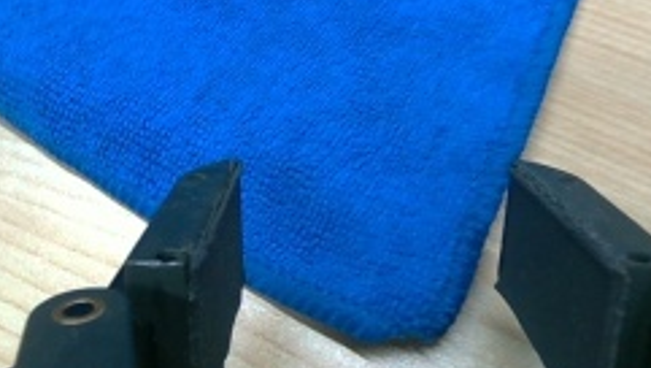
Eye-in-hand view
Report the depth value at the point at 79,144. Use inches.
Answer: About 5.6 inches.
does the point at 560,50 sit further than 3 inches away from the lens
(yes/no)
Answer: Yes.
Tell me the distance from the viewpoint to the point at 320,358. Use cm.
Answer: About 11.6 centimeters.
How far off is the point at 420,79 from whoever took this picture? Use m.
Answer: About 0.143 meters.
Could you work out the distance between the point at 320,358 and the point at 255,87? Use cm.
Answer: About 6.7 centimeters.
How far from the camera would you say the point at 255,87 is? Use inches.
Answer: About 5.7 inches.
